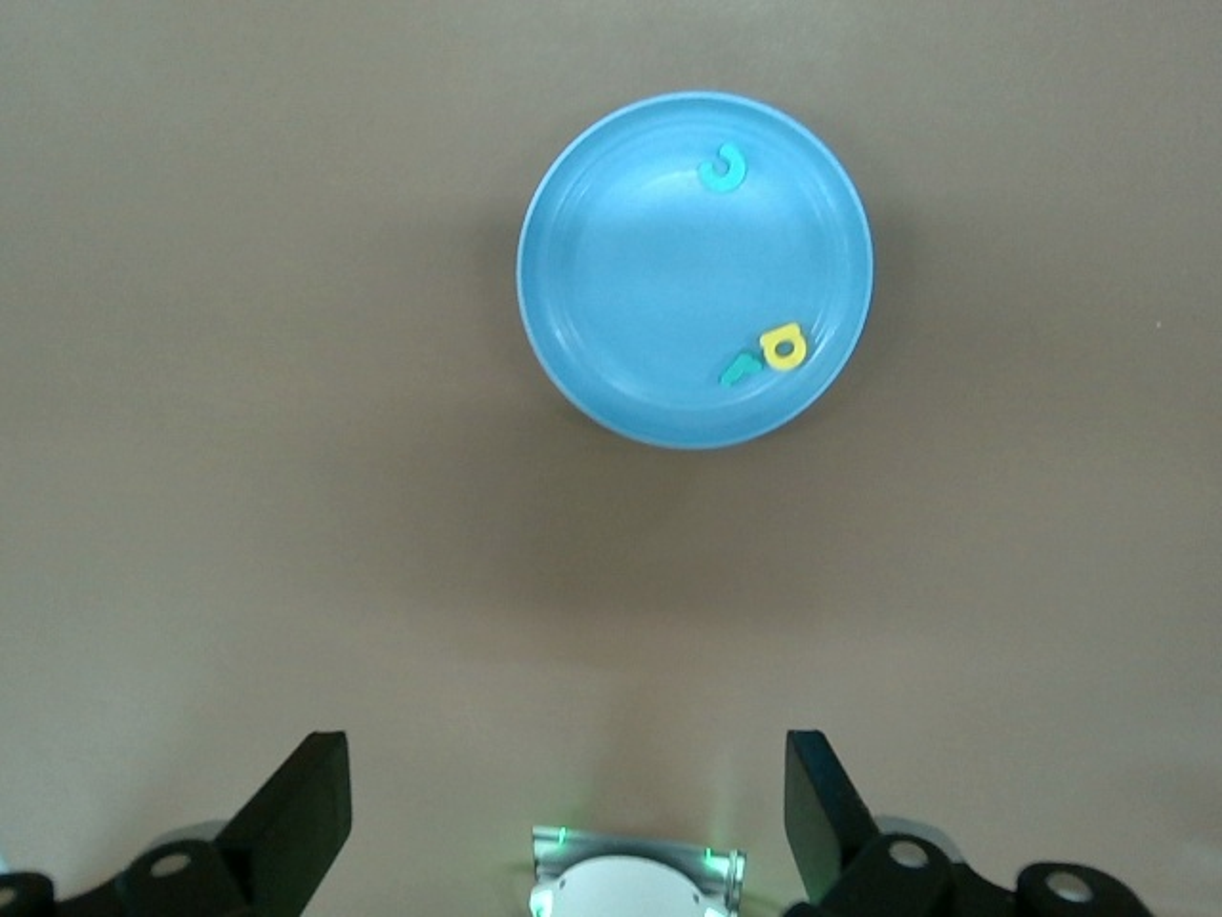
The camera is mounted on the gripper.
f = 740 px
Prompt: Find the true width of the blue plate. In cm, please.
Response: 19.4 cm

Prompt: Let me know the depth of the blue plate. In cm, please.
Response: 41.7 cm

